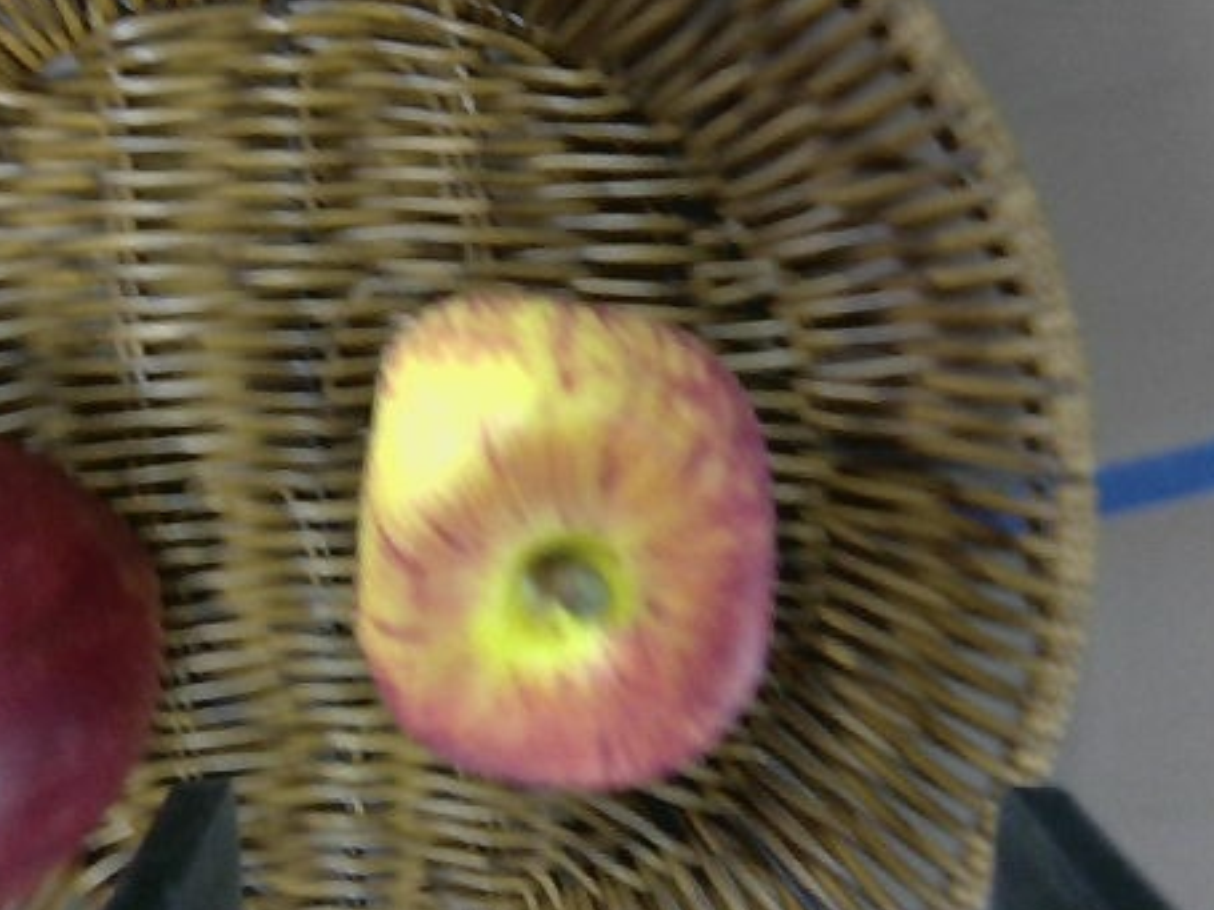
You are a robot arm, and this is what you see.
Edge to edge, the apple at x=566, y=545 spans 6 centimetres.
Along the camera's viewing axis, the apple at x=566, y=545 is 18 centimetres out.
